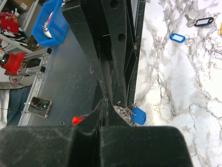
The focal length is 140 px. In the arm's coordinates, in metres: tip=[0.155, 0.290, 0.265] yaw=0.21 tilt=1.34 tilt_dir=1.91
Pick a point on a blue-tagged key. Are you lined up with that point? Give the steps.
Blue-tagged key: pixel (139, 116)
Going straight down, the gripper lands at: (158, 127)
Offset right in the image: about -0.048 m
Offset up in the image: about 0.035 m
Image right, in the arm's axes = (cos(yaw), sin(yaw)) = (cos(0.21), sin(0.21)) = (0.978, 0.208)
Image up, in the arm's axes = (-sin(yaw), cos(yaw)) = (-0.208, 0.978)
Move = offset right * image right + offset up * image up = -0.048 * (0.978, 0.208) + 0.035 * (-0.208, 0.978) = (-0.054, 0.024) m
Goal = tip + move = (0.155, 0.290) + (-0.054, 0.024) = (0.101, 0.314) m
Distance to move = sqrt((-0.054)^2 + 0.024^2) = 0.059 m
Lined up (within 0.02 m)? 0.059 >= 0.02, so no
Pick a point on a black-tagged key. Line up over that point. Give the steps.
Black-tagged key: pixel (204, 21)
Going straight down, the gripper lands at: (158, 127)
Offset right in the image: about 0.170 m
Offset up in the image: about 0.264 m
Image right, in the arm's axes = (cos(yaw), sin(yaw)) = (cos(0.21), sin(0.21)) = (0.978, 0.208)
Image up, in the arm's axes = (-sin(yaw), cos(yaw)) = (-0.208, 0.978)
Move = offset right * image right + offset up * image up = 0.170 * (0.978, 0.208) + 0.264 * (-0.208, 0.978) = (0.111, 0.294) m
Goal = tip + move = (0.155, 0.290) + (0.111, 0.294) = (0.266, 0.584) m
Distance to move = sqrt(0.111^2 + 0.294^2) = 0.314 m
Lined up to begin with (within 0.02 m)? 0.314 >= 0.02, so no
